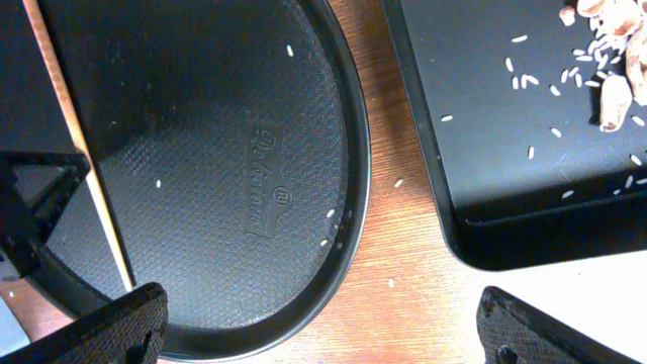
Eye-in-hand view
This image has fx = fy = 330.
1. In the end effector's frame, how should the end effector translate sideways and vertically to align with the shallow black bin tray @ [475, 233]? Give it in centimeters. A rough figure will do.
Move the gripper 10 cm right and 4 cm down.
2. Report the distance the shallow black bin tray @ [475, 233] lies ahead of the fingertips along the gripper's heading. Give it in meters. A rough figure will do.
0.10 m.
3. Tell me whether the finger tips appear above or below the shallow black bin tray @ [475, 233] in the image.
The finger tips appear below the shallow black bin tray @ [475, 233] in the image.
